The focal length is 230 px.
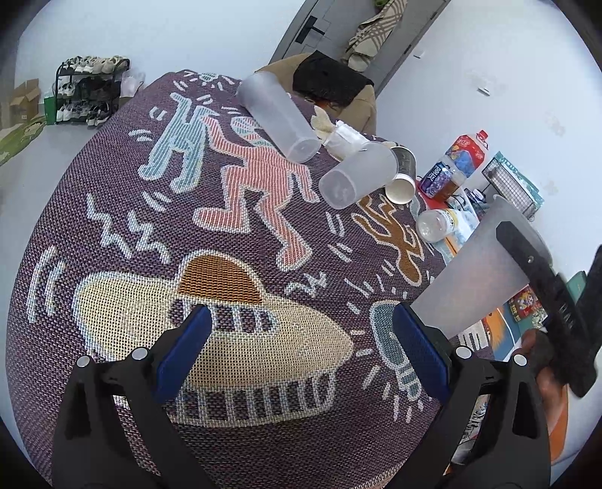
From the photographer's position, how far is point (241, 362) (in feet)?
0.476

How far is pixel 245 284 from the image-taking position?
18.4 centimetres

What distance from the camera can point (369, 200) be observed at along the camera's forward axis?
384mm

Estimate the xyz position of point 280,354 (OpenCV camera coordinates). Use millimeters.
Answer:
(-15, 87, 162)

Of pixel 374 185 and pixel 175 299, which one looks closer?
pixel 175 299

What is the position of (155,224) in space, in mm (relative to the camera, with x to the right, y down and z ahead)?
(-127, -14, 174)

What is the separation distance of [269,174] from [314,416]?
0.898ft

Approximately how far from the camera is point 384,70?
1.374 metres

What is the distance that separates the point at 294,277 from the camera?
8.33 inches

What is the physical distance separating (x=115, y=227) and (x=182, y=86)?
318 mm

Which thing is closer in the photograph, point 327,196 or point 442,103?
point 327,196

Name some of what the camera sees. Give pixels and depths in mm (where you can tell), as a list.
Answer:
- dark paper cup (402, 177): 394 mm
- small clear bottle (440, 224)
- wire basket (513, 184)
- mat (211, 241): 194 mm

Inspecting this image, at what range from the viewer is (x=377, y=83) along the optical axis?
58.03 inches

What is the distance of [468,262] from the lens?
0.515 feet

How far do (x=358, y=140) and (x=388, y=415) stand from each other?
0.428m

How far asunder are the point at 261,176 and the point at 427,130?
133.3 centimetres

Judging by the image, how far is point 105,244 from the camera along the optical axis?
134mm

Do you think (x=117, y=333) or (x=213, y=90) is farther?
(x=213, y=90)
